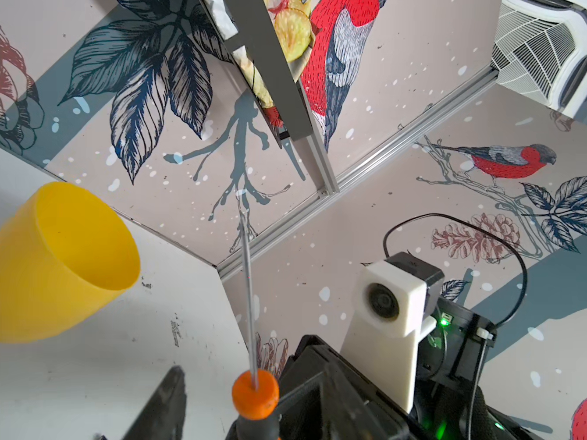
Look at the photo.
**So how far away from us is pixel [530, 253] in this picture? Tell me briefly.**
0.708 metres or so.

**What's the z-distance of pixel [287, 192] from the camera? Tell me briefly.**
Somewhere near 0.847 metres.

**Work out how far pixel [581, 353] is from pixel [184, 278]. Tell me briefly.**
Best guess: 0.768 metres.

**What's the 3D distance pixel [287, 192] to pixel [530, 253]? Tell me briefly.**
Around 0.551 metres, point to point.

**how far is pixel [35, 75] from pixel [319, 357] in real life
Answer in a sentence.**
The distance is about 0.487 metres.

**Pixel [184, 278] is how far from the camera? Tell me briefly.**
0.638 metres from the camera.

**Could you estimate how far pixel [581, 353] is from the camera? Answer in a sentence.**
Its depth is about 0.630 metres.

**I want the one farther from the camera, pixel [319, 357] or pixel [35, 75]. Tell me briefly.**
Looks like pixel [35, 75].

